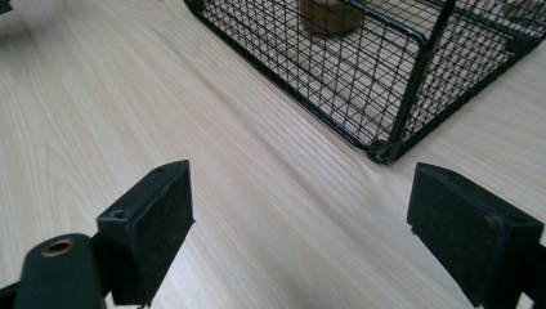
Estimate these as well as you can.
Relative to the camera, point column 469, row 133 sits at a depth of 21.2 cm.
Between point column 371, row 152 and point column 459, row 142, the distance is 6.8 cm.
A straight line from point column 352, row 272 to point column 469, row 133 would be 14.2 cm long.
